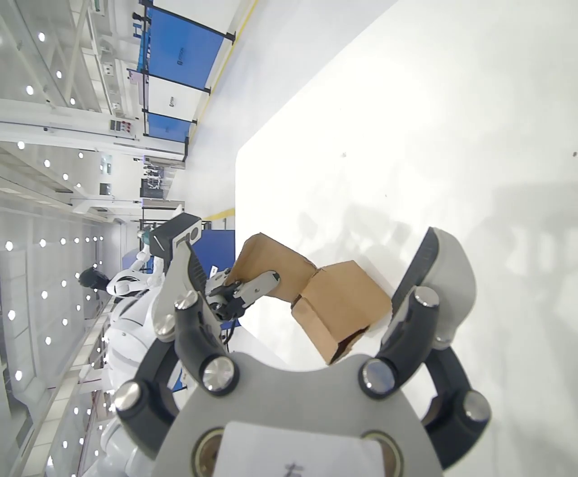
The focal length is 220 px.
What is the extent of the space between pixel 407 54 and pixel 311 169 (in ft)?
0.708

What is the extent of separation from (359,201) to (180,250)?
0.893ft

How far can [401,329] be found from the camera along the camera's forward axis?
0.067m

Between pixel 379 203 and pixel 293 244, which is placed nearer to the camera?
pixel 379 203

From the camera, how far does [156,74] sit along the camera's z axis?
3.502m

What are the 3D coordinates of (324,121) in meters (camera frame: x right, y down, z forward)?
(0.051, -0.196, 0.391)

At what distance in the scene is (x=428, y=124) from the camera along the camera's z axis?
247 mm

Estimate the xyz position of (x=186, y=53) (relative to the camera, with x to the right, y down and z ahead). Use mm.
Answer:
(-1777, -2812, 3246)

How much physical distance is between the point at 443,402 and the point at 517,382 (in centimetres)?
20.2

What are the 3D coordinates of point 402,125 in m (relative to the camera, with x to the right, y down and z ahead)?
(0.133, -0.131, 0.273)

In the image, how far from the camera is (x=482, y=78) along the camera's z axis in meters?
0.204

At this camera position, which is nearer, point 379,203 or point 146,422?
point 146,422

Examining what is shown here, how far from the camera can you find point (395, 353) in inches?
2.44

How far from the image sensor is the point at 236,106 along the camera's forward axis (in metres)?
2.990

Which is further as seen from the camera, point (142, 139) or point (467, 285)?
point (142, 139)

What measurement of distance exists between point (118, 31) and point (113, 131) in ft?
5.835

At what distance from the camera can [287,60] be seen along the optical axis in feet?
6.259

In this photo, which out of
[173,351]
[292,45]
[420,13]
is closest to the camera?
[173,351]

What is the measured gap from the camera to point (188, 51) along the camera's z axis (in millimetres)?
3227

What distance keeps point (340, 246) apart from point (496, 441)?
0.269m

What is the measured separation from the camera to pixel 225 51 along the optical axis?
133.06 inches

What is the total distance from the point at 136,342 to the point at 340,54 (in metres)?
0.567

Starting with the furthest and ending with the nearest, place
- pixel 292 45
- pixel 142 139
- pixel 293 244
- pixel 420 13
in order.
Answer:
pixel 142 139
pixel 292 45
pixel 293 244
pixel 420 13
